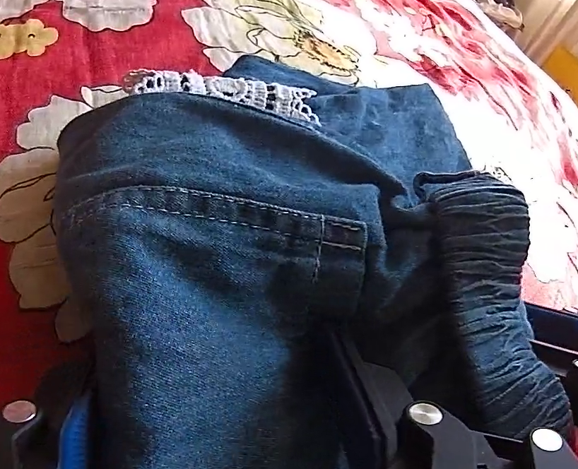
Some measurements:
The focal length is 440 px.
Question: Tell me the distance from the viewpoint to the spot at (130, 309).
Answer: Roughly 0.086 metres.

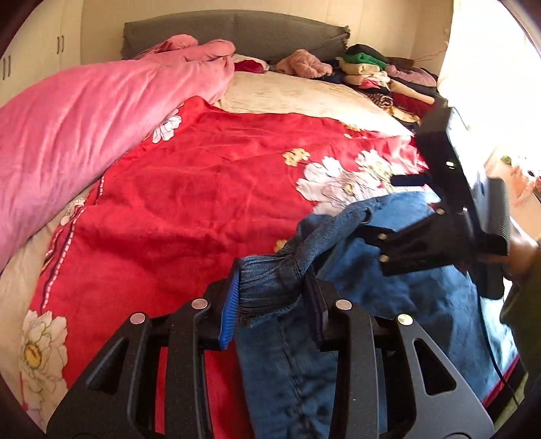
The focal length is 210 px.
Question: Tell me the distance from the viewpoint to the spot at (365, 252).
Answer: Roughly 0.193 metres.

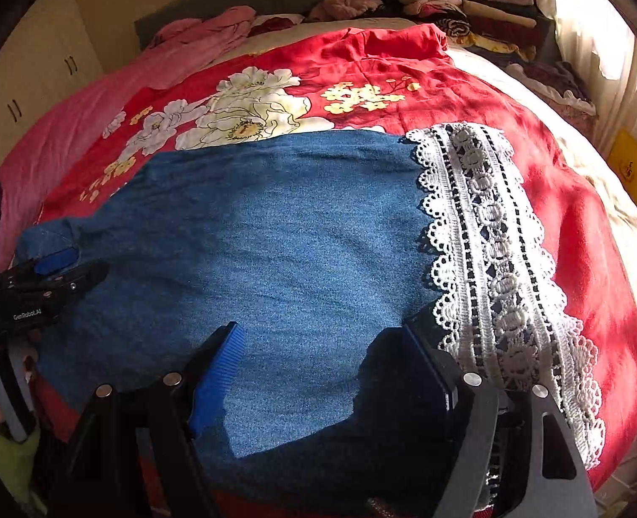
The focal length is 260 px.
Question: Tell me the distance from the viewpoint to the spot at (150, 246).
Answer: Roughly 0.151 metres.

